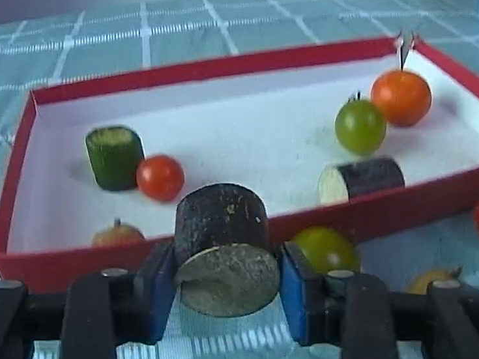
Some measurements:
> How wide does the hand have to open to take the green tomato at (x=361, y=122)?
Roughly 1.3 inches.
